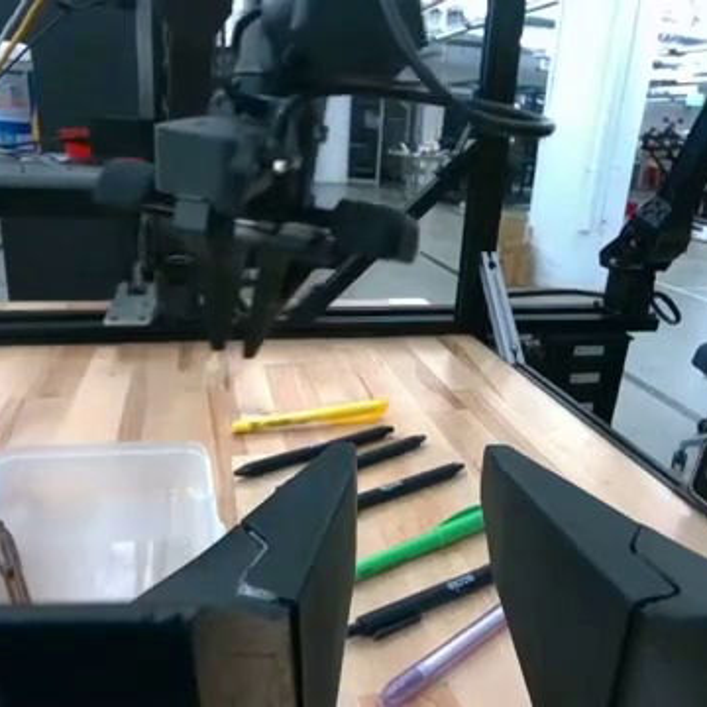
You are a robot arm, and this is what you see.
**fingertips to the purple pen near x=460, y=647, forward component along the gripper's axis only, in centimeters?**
about 15.8 centimeters

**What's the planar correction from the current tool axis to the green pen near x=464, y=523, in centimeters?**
5.6 centimeters right and 19.2 centimeters down

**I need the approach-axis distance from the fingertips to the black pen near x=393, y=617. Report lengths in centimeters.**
about 18.0 centimeters

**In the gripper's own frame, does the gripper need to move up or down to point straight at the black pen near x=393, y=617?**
down

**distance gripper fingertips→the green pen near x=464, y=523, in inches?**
about 13.1 inches

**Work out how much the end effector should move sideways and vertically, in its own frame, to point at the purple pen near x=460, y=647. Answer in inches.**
1.5 inches right and 7.6 inches down

